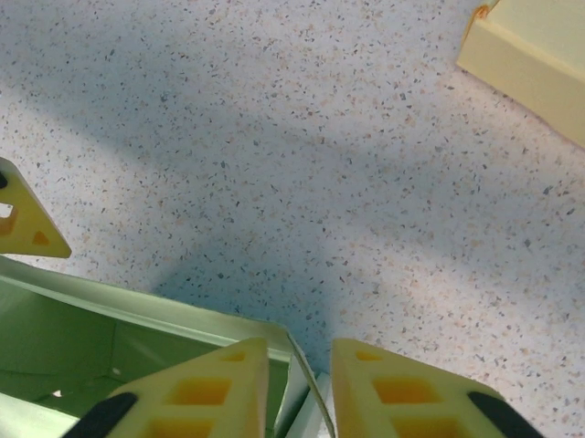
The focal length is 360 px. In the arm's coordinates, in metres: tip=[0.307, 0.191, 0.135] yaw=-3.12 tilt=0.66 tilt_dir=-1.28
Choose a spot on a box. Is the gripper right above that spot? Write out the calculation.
Box: at (137, 347)
Going straight down, the gripper lands at: (339, 315)
Offset right in the image ~ -0.127 m
Offset up in the image ~ -0.021 m
Image right, in the arm's axes = (cos(yaw), sin(yaw)) = (cos(-3.12), sin(-3.12)) = (-1.000, -0.022)
Image up, in the arm's axes = (-sin(yaw), cos(yaw)) = (0.022, -1.000)
Move = offset right * image right + offset up * image up = -0.127 * (-1.000, -0.022) + (-0.021) * (0.022, -1.000) = (0.127, 0.024) m
New position = tip + move = (0.307, 0.191) + (0.127, 0.024) = (0.434, 0.215) m
Length of the move = sqrt(0.127**2 + 0.024**2) = 0.129 m
Lined up (within 0.02 m)? 0.129 >= 0.02, so no
